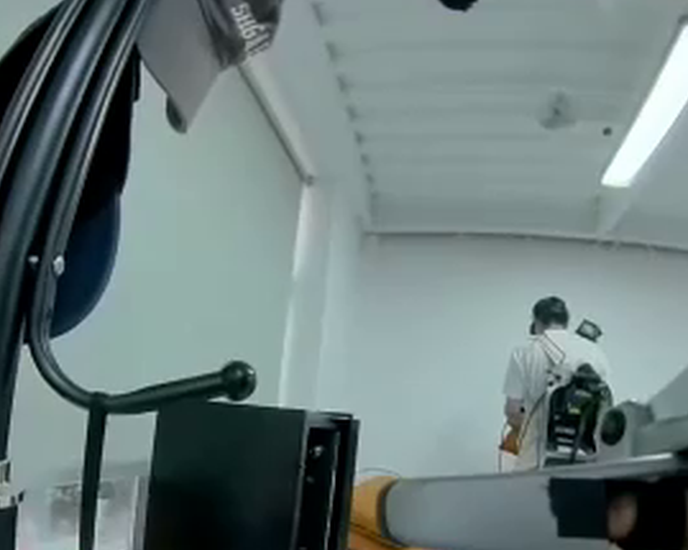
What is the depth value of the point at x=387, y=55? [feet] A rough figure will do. 7 ft.
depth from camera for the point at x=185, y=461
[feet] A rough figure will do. The camera is 2 ft from the point at x=185, y=461.
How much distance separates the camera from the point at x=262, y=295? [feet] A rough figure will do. Somewhere near 6 ft.
